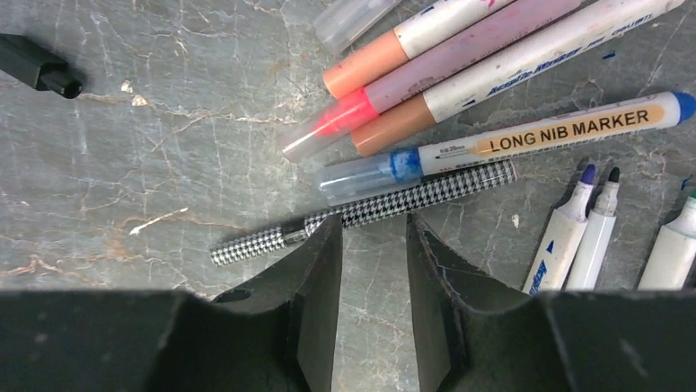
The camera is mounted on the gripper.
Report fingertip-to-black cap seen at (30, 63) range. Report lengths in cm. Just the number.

14.8

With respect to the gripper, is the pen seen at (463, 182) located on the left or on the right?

right

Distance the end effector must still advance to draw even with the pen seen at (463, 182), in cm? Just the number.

0.7

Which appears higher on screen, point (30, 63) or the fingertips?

point (30, 63)

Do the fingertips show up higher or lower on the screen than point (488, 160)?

lower

